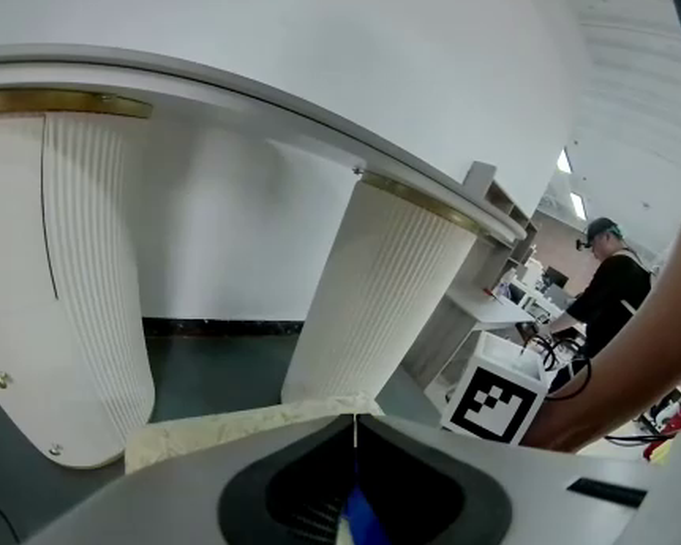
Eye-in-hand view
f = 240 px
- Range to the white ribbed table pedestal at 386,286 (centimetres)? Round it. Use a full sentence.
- From where the picture was taken, the white ribbed table pedestal at 386,286 is about 46 cm away.
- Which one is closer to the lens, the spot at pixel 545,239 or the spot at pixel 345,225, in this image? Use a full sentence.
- Of the spot at pixel 545,239 and the spot at pixel 345,225, the camera is closer to the spot at pixel 345,225.
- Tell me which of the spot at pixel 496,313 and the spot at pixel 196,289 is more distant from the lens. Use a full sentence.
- Of the spot at pixel 496,313 and the spot at pixel 196,289, the camera is farther from the spot at pixel 496,313.
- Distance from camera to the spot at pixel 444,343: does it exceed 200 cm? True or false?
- False.
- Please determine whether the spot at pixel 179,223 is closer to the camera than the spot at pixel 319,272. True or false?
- True.
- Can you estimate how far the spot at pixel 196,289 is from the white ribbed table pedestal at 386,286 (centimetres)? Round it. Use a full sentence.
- Measured in 3D, the distance from the white ribbed table pedestal at 386,286 to the spot at pixel 196,289 is 65 cm.
